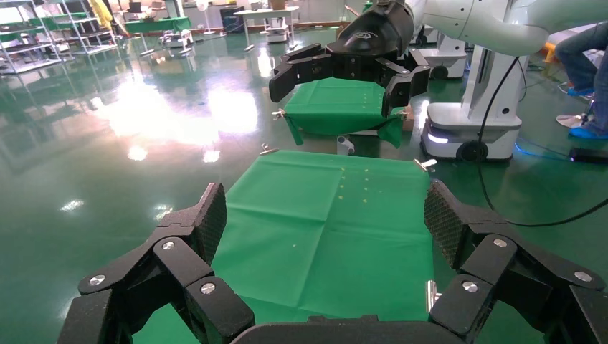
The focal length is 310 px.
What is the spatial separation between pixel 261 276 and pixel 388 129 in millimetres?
1424

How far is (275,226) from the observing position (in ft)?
2.954

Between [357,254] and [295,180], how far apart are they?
379 millimetres

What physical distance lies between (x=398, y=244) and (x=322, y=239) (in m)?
0.206

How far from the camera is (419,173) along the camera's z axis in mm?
1145

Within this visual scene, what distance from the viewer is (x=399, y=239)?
2.829 ft

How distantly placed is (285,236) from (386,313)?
1.084 ft

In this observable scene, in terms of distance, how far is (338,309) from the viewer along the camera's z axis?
679 millimetres

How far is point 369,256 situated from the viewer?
2.647 feet

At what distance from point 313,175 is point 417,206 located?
366mm

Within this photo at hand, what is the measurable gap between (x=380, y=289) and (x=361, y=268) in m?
0.071

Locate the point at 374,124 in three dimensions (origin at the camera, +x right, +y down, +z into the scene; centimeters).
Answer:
(41.9, -30.9, 187.2)

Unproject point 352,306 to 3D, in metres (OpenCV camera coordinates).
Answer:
(0.105, 0.288, 0.686)

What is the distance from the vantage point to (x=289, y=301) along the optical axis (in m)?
0.698

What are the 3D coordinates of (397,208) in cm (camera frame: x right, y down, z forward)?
(28.9, 10.3, 97.1)

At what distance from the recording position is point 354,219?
928mm

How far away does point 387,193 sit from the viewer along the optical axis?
1.039 m

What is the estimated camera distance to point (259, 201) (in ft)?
3.283
